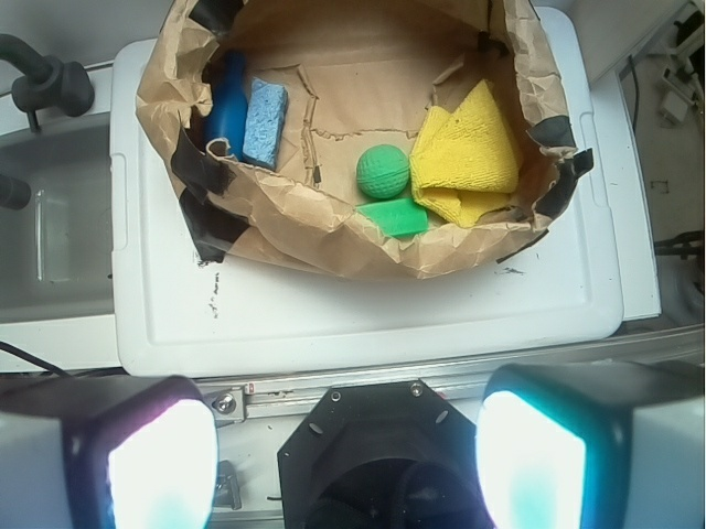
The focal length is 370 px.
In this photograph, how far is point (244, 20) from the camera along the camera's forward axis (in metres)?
0.268

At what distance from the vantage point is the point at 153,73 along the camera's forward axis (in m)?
0.196

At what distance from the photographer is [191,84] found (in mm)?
204
